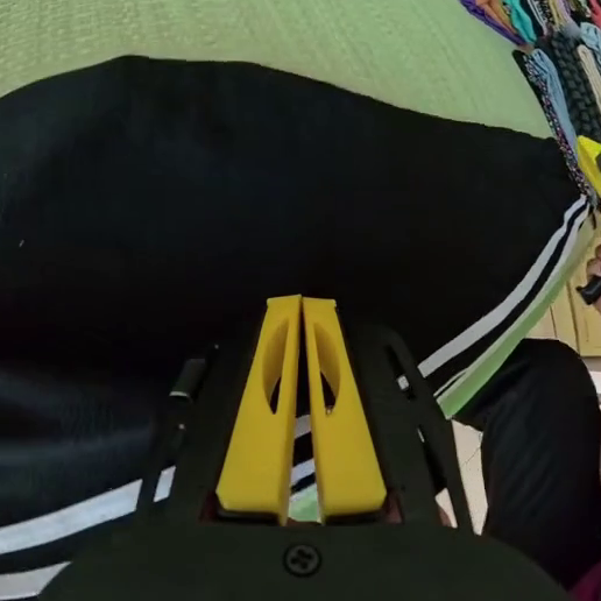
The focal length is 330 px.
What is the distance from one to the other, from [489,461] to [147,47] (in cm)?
58.9

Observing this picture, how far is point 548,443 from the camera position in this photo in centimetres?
31.9

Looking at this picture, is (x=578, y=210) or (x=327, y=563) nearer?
(x=327, y=563)

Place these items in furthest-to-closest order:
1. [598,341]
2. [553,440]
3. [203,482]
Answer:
[598,341] → [553,440] → [203,482]

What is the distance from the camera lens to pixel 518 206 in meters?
0.388

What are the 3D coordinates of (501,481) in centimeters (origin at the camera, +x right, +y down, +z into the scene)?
(26.2, 23.4, 33.9)

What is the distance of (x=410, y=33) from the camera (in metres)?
0.391

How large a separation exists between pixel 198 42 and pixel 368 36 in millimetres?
236

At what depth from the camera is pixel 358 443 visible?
72 mm

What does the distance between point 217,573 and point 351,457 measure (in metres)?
0.039

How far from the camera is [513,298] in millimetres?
342

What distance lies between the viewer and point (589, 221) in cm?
69.7

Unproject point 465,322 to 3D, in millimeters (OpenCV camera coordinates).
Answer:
(159, 20, 292)

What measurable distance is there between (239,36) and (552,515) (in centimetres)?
63.4

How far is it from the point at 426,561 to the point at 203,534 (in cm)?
4.0

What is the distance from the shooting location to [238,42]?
9.59 inches

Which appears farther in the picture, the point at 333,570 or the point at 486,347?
the point at 486,347

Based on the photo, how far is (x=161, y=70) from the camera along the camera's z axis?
0.660 ft

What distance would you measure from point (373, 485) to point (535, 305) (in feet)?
1.413

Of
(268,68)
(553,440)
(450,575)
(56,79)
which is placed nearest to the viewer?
(450,575)

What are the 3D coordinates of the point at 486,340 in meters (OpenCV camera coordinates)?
(0.192, 0.040, 0.306)

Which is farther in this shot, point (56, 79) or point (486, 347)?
point (486, 347)

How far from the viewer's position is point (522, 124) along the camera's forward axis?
0.554 m
